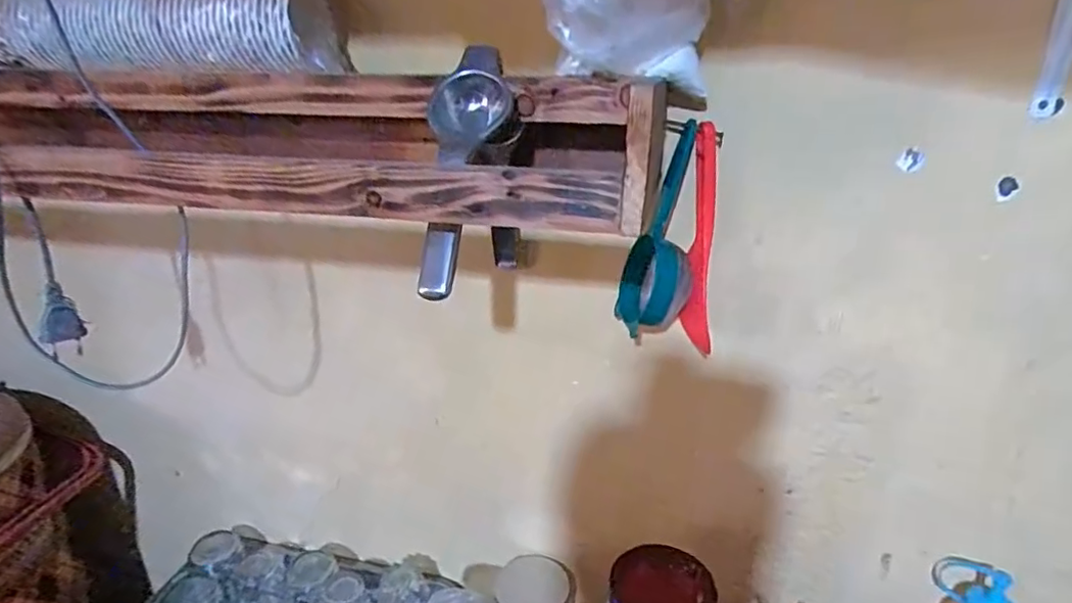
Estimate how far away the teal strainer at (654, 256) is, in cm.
53.0
